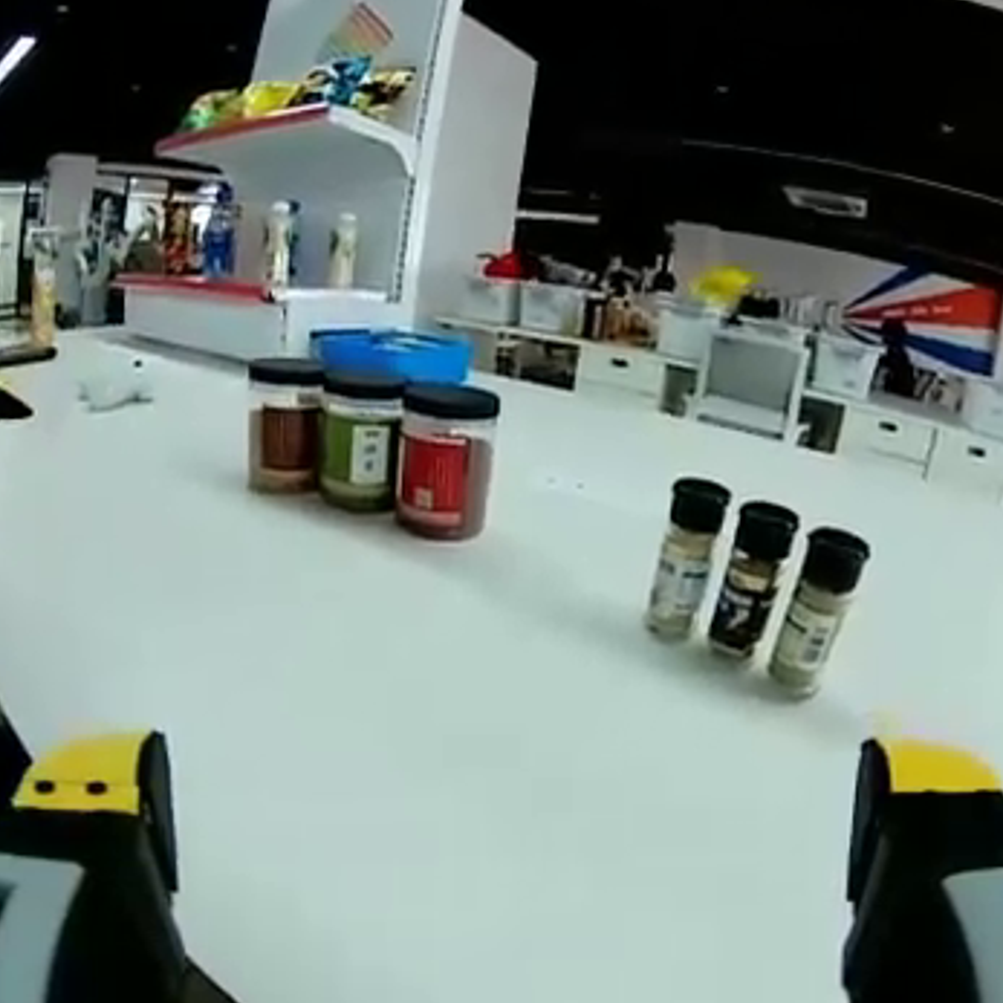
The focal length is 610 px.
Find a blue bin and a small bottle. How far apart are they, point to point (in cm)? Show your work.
Blue bin: at (417, 356), depth ≈ 108.6 cm
Small bottle: at (700, 501), depth ≈ 38.2 cm
Gap across the image ≈ 36.1 cm
Depth gap = 108.6 - 38.2 = 70.4 cm
Straight-line distance = √(gap across the image² + depth gap²) = √(36.1² + 70.4²) = 79.1 cm
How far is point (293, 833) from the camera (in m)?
0.21
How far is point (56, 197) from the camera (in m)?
4.64
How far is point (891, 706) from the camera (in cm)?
33.1
